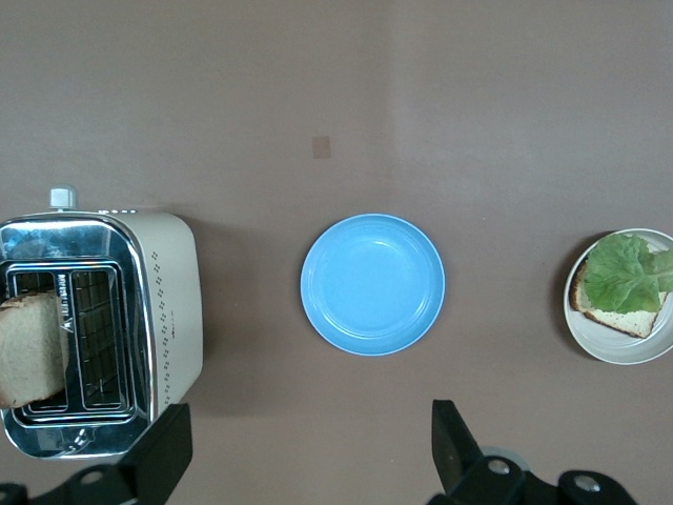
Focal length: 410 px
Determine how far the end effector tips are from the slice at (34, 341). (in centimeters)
35.6 cm, roughly.
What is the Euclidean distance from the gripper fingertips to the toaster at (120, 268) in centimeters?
The gap is 30.5 cm.
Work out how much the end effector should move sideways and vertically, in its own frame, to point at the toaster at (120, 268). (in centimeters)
Go 20.0 cm left and 3.1 cm up.
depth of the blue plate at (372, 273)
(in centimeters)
I'd say 57.3 cm.
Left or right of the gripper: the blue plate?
For the blue plate, it's right.
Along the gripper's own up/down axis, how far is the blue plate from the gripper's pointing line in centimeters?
Estimate: 0.4 cm up.
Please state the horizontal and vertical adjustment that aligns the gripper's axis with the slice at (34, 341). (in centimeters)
It's 28.1 cm left and 3.7 cm down.
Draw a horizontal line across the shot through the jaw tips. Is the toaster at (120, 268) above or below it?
The toaster at (120, 268) appears above the jaw tips in the shot.
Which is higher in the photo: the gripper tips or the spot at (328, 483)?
The gripper tips are higher in the photo.
